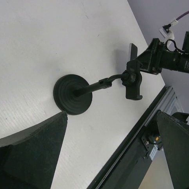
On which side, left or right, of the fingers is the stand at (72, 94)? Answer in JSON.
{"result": "left"}
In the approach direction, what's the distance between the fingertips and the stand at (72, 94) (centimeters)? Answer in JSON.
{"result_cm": 18.3}
